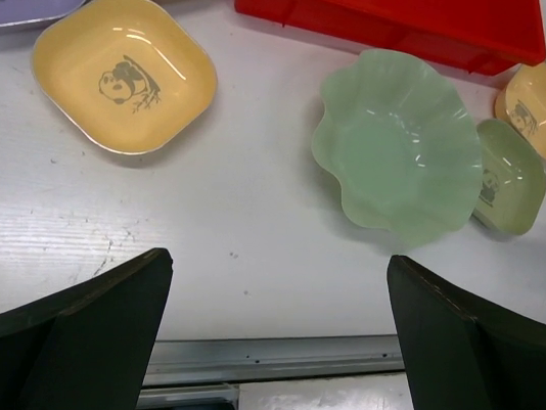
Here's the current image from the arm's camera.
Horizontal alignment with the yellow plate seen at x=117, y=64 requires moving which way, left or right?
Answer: left
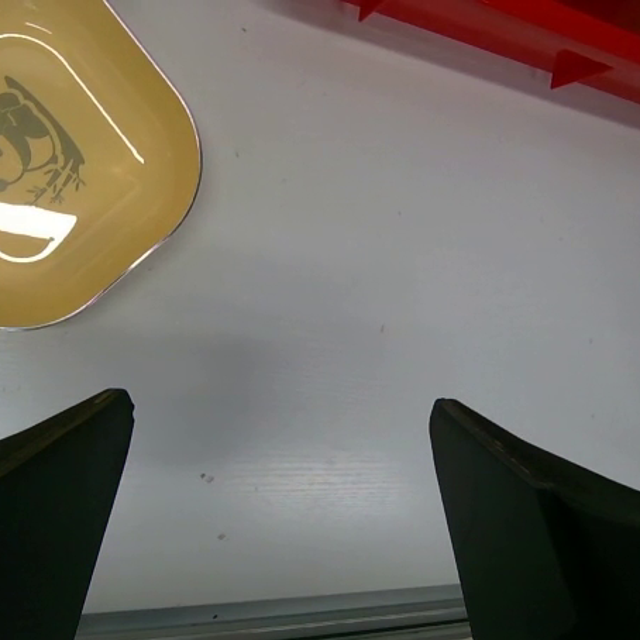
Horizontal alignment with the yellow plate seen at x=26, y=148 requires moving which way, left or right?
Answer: left
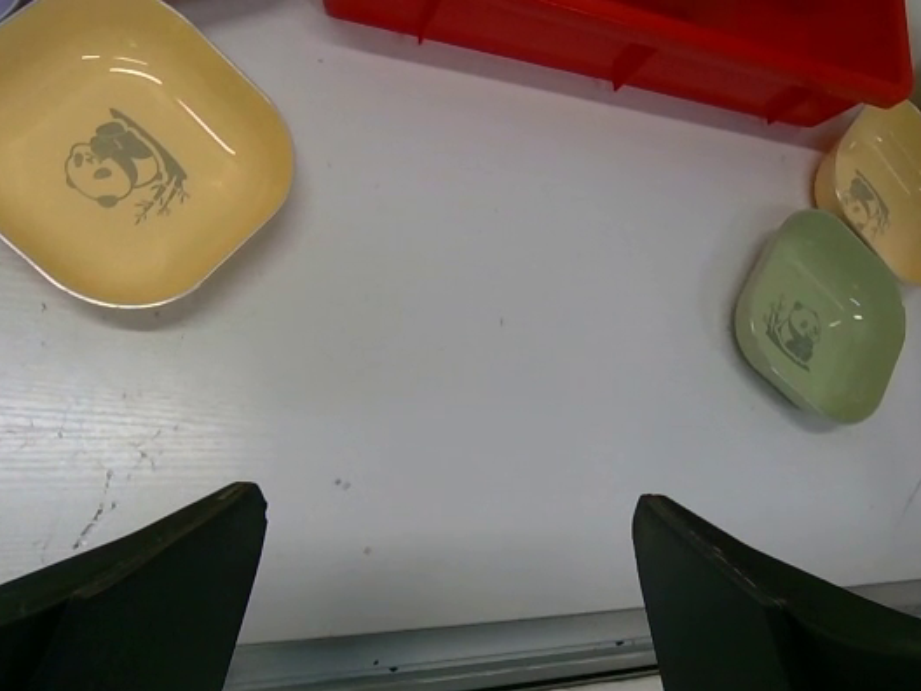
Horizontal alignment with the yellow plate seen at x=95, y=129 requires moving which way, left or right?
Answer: left
